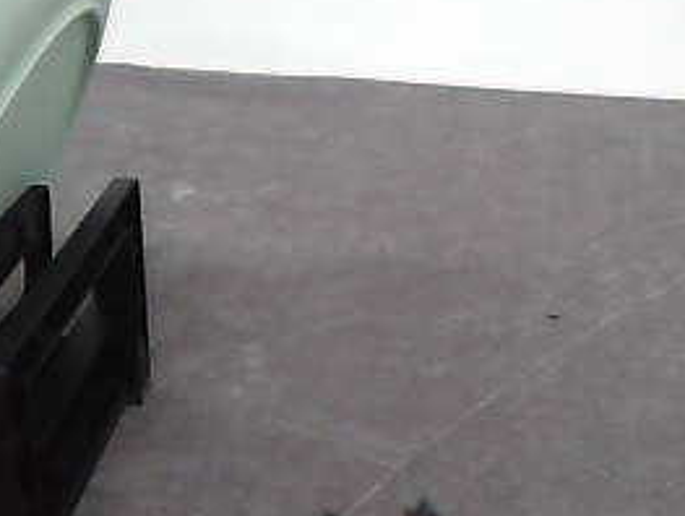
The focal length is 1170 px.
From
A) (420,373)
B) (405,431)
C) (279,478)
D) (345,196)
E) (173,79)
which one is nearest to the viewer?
(279,478)

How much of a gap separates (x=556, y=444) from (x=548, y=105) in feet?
1.137

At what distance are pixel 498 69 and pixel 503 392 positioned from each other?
34.4 cm

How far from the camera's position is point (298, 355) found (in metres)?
0.427

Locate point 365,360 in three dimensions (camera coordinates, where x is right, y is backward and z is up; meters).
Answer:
(0.009, -0.427, -0.037)

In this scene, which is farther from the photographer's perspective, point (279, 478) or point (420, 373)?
point (420, 373)

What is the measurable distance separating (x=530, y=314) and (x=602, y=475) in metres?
0.104

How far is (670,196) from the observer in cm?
57.6

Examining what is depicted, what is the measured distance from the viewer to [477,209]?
1.804 ft

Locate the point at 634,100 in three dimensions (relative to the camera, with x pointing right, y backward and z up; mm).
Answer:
(175, -704, 95)

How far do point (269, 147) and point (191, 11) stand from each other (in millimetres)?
146

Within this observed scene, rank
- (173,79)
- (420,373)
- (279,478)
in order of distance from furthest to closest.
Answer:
(173,79) → (420,373) → (279,478)

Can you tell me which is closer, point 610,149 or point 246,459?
point 246,459

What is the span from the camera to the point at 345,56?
28.22 inches

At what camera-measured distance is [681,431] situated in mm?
394

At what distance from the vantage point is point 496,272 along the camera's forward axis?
0.494 meters

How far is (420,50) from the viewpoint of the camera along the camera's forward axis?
71.1 centimetres

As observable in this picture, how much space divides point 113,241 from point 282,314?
11.2 centimetres

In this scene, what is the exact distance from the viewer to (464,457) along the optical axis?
1.234 ft

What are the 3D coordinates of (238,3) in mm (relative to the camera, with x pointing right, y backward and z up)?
(-62, -709, 152)

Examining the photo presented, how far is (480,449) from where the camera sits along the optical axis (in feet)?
1.250

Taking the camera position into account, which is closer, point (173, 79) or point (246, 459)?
point (246, 459)

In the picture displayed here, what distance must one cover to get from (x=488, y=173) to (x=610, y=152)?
7.9cm
